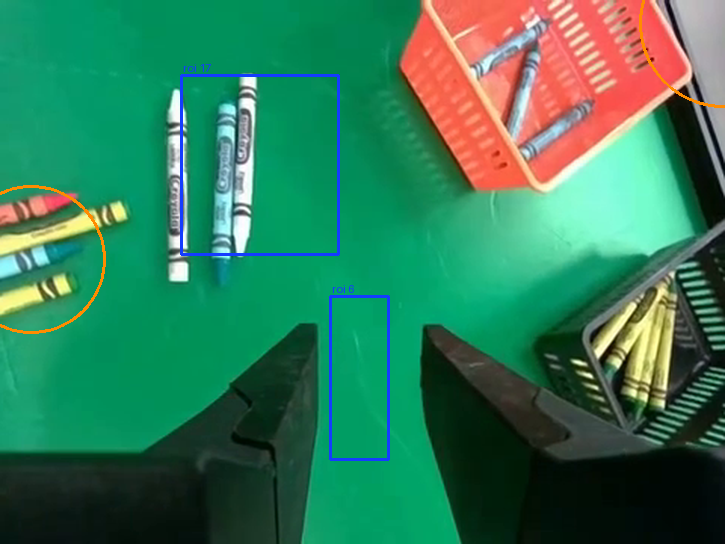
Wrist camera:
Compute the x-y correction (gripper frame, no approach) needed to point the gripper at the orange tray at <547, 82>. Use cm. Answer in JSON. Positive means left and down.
{"left_cm": -13.0, "down_cm": -5.8}

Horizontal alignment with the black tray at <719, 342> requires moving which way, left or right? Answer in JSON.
{"value": "right"}

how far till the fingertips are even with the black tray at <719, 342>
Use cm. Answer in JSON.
{"value_cm": 19.7}

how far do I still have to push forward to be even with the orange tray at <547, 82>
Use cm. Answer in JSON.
{"value_cm": 25.0}

